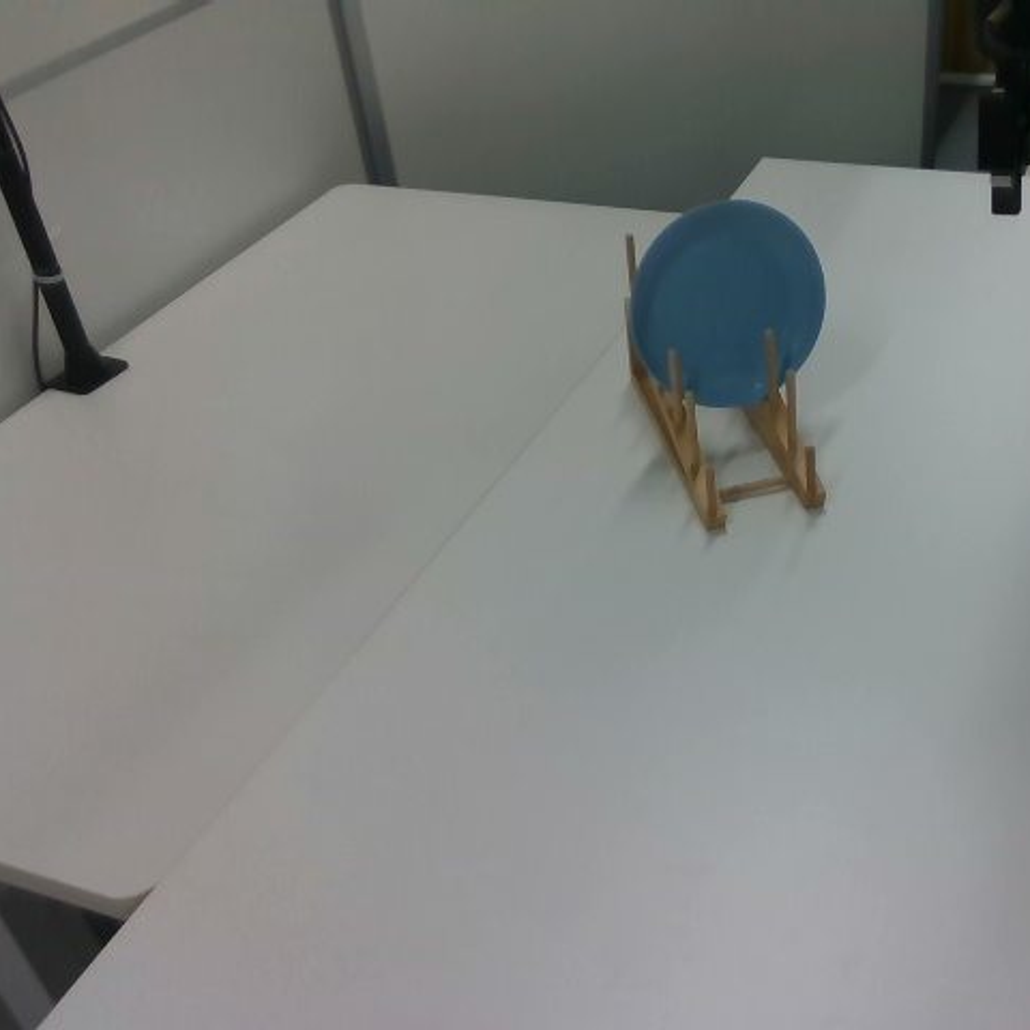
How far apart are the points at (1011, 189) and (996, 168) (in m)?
0.033
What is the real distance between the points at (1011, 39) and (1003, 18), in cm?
1.6
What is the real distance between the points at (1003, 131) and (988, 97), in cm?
2.7
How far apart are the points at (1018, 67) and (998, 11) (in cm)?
4.2
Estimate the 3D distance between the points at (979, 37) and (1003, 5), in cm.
3.3
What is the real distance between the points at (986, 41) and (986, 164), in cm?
8.7
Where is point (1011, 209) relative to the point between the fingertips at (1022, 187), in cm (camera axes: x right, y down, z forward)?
-2.0, 2.7, -4.4
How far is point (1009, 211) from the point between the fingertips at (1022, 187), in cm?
5.5
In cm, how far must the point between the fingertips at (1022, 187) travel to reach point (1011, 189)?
5.9
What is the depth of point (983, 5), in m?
0.942
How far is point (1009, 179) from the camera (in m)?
0.985
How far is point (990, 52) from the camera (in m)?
0.958
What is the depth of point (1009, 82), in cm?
96.3
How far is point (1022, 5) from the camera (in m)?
0.925
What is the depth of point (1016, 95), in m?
0.937
